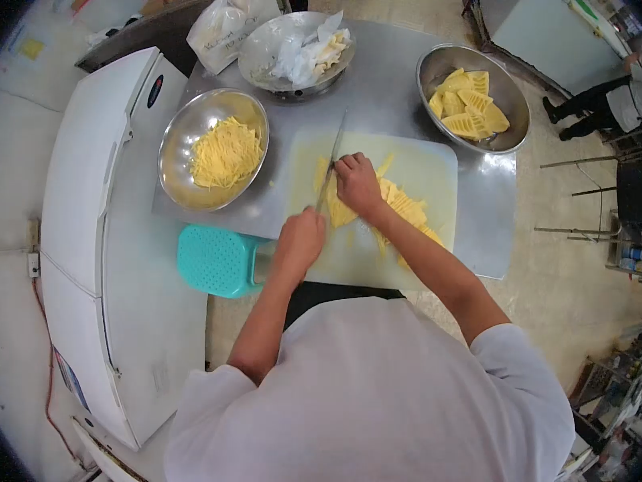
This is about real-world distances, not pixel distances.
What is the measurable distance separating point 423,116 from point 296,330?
23.71 inches

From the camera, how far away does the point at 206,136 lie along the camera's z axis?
1.772ft

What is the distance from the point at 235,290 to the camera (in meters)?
0.878

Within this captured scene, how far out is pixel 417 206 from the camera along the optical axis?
1.633 feet

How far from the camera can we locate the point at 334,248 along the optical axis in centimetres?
51.0

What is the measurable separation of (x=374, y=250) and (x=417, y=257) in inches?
4.72

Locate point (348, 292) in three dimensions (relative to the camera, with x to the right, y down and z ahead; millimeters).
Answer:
(54, 101, 477)

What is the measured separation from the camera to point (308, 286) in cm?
49.8

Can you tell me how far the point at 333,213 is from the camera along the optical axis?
524mm

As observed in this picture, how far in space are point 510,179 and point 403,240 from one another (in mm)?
430

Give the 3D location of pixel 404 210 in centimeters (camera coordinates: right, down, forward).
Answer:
(17.6, -6.4, 49.8)

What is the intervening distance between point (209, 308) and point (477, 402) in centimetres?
157.6

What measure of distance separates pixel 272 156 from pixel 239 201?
0.476ft

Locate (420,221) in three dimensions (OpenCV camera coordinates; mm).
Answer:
(214, -42, 498)

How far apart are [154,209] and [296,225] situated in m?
0.559

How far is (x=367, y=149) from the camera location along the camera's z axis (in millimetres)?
513

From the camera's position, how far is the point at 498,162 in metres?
0.517

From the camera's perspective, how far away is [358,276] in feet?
1.580
